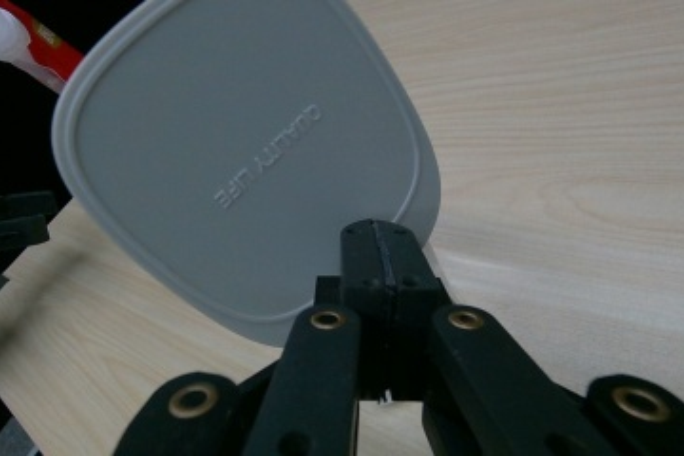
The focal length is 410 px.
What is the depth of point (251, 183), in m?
0.100
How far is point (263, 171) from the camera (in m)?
0.100
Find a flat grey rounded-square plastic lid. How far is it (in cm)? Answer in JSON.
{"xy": [240, 162], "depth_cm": 9.6}
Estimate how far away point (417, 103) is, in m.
0.332
